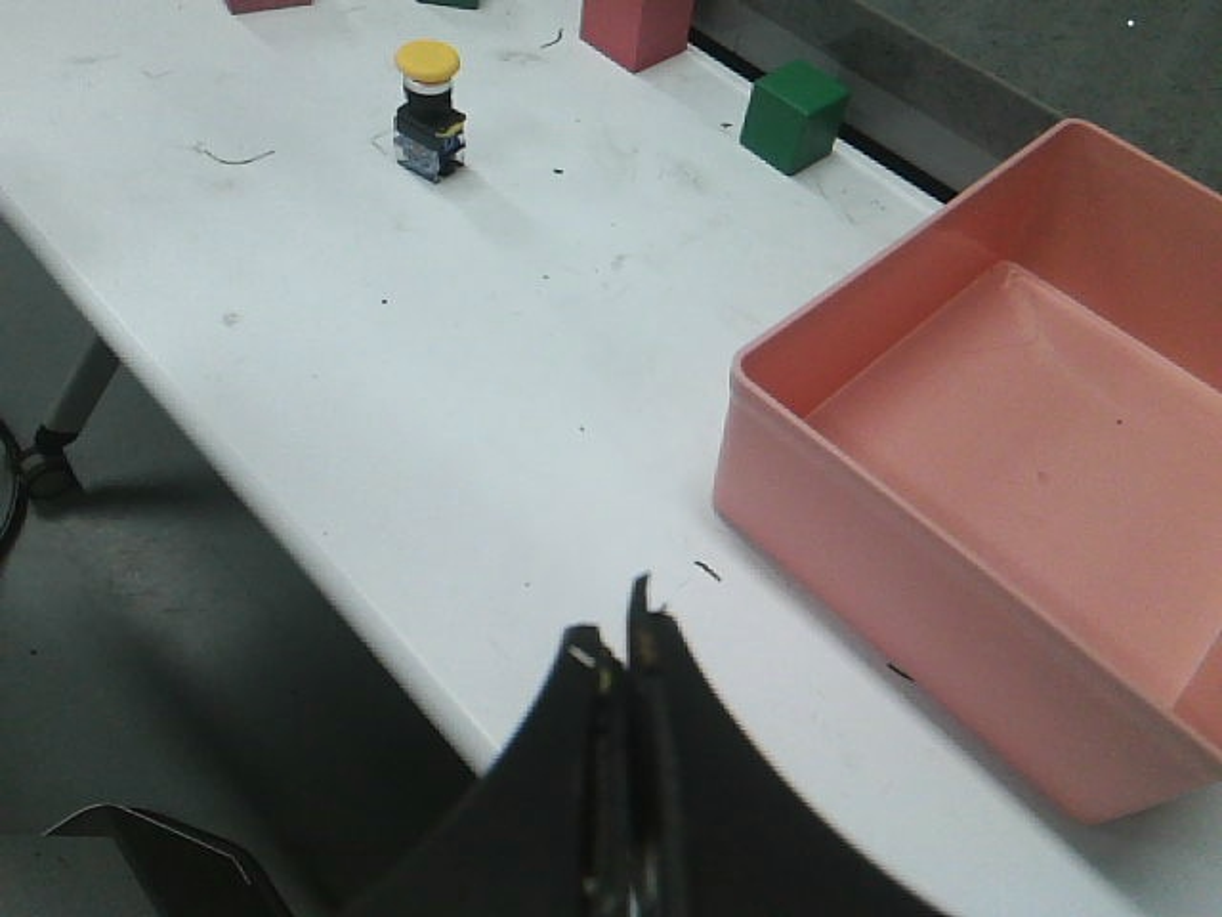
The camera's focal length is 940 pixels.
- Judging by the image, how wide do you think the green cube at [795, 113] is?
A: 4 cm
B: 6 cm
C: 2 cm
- B: 6 cm
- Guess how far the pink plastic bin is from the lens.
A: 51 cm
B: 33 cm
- A: 51 cm
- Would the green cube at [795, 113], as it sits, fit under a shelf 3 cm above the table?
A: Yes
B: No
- B: No
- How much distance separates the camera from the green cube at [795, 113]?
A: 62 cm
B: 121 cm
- A: 62 cm
